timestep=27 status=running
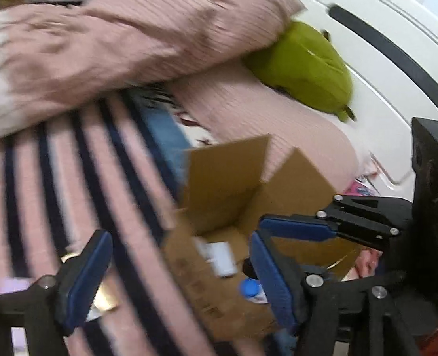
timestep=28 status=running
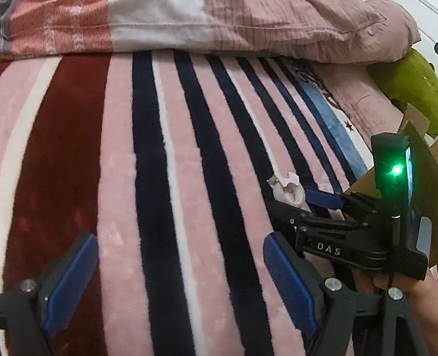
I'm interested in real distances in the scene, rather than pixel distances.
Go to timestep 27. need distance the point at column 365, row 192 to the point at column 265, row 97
approx. 33.8 centimetres
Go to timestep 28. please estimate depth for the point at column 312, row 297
approx. 7.4 centimetres
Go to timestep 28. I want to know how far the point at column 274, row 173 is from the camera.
approx. 29.2 centimetres
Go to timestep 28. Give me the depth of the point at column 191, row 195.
approx. 22.4 centimetres
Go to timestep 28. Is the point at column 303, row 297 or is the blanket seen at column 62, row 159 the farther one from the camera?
the blanket seen at column 62, row 159
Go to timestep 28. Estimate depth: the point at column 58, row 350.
approx. 10.2 centimetres
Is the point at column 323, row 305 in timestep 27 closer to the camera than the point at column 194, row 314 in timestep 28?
yes
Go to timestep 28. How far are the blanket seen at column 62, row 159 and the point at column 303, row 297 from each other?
approx. 20.6 centimetres
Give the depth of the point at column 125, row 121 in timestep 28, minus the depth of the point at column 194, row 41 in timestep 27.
-22.0 centimetres
